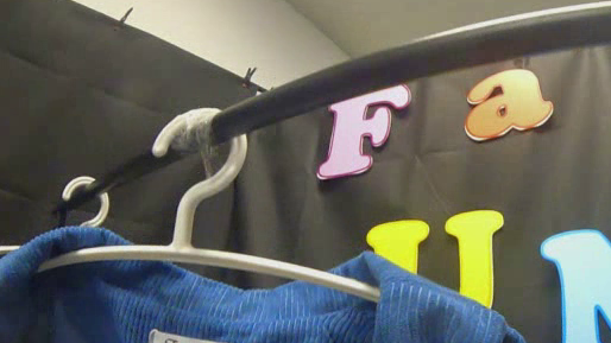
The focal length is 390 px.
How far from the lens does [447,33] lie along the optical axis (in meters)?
0.125

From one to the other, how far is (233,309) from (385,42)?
9.072ft

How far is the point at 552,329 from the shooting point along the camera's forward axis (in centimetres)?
50.4

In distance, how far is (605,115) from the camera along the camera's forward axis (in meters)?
0.660

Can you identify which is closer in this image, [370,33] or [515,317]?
[515,317]

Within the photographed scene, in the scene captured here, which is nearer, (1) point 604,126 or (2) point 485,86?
(1) point 604,126

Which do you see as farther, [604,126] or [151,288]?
[604,126]

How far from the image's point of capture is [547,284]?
55.6 centimetres

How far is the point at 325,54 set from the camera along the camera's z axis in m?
2.722

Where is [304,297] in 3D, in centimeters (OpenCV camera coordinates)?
(-0.4, 8.1, 21.1)

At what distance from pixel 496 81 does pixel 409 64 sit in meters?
0.924

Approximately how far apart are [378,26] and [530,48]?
265.7 centimetres

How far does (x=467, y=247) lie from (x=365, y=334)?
1.985ft

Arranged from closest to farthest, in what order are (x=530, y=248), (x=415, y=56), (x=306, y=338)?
(x=415, y=56) → (x=306, y=338) → (x=530, y=248)

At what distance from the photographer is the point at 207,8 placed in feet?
6.871

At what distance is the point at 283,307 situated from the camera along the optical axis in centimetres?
20.9

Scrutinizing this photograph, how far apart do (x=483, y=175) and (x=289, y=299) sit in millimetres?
699

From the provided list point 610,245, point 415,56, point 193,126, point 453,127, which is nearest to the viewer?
point 415,56

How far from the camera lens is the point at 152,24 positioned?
1874 mm

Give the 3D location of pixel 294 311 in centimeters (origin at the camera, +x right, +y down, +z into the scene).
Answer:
(-1.1, 8.7, 20.4)

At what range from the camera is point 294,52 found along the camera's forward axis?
255.4cm

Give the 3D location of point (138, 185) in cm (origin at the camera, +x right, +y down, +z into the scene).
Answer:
(-49.7, 3.1, 104.8)

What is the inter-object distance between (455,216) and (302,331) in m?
0.660
